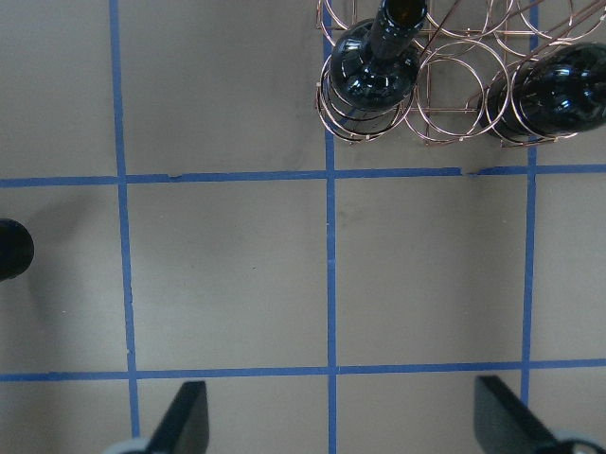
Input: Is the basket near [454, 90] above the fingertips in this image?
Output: Yes.
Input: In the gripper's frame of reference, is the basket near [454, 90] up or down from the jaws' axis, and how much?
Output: Shift 18.3 cm up.
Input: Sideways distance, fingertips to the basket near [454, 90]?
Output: Probably 15.9 cm right.
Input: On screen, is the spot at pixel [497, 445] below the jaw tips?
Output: Yes.
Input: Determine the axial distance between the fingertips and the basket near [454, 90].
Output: The basket near [454, 90] is 36.1 cm ahead.
